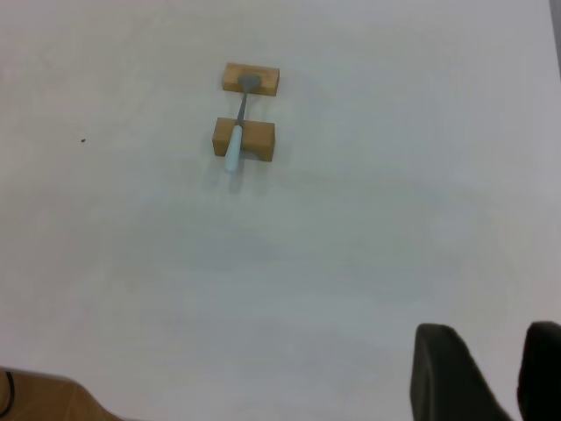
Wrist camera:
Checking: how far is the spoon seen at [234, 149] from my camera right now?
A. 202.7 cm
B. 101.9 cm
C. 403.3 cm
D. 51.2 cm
D
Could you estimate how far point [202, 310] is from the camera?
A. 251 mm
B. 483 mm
B
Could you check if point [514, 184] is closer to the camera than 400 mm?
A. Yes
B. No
B
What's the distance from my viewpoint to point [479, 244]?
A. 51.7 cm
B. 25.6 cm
A
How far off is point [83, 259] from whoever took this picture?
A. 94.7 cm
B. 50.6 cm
B
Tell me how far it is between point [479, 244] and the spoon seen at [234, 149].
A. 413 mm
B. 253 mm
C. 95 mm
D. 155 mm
B
